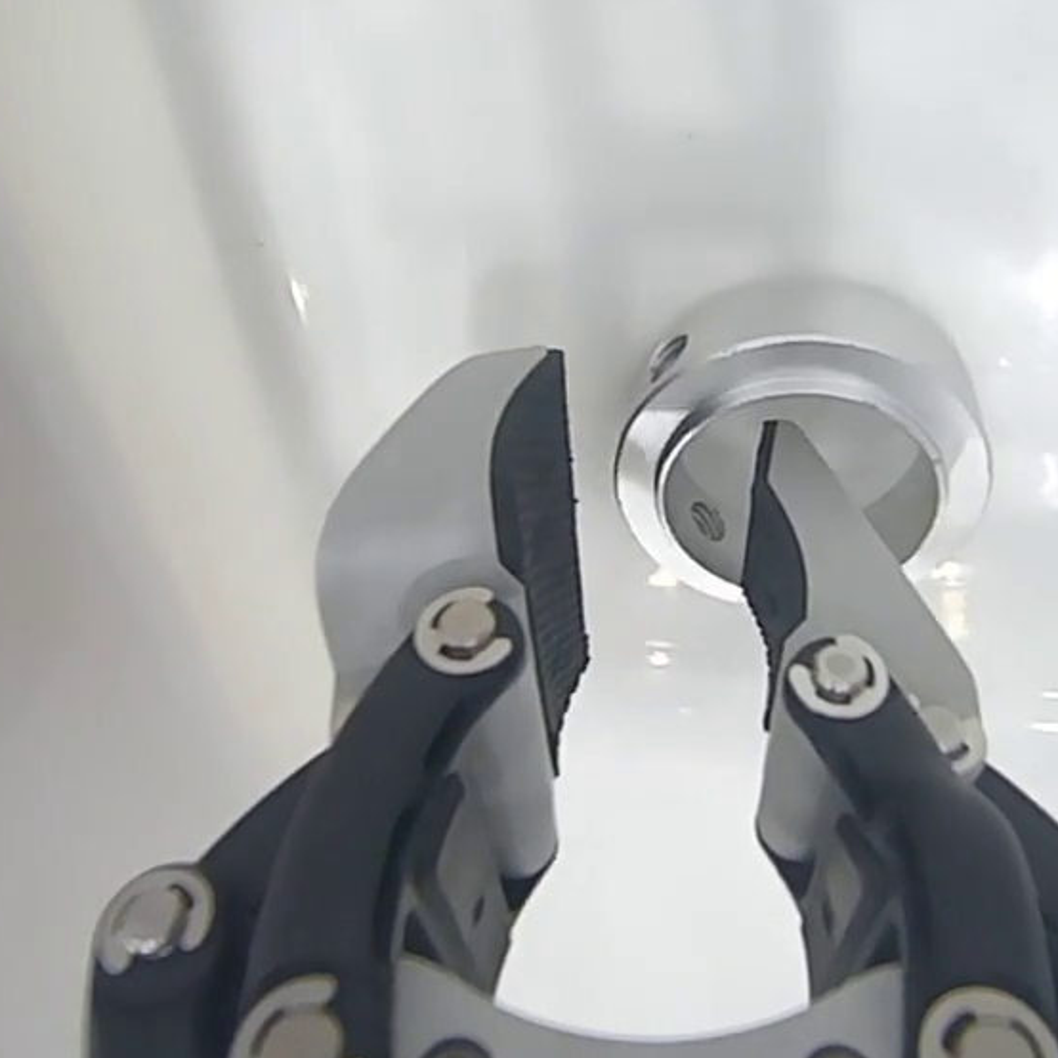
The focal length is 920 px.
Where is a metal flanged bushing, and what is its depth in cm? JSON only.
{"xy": [850, 363], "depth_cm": 11.5}
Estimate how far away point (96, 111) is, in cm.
10.9
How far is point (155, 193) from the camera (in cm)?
11.5
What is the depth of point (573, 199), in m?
0.112
